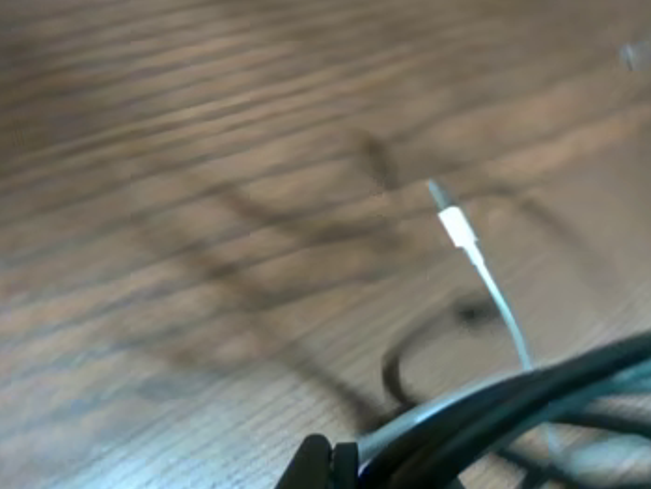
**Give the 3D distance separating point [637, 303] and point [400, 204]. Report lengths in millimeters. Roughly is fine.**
Looks like 167 mm.

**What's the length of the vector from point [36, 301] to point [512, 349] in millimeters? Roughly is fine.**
201 mm or so.

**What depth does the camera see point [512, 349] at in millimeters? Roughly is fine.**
Its depth is about 281 mm.

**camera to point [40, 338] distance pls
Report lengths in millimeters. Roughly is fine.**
I'd estimate 192 mm.

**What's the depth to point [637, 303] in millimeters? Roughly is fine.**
Its depth is about 328 mm.

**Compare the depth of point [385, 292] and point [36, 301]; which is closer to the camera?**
Point [36, 301] is closest.

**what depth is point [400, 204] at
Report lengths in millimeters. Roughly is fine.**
Maybe 259 mm.

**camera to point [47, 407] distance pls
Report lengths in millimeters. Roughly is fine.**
Estimated at 191 mm.

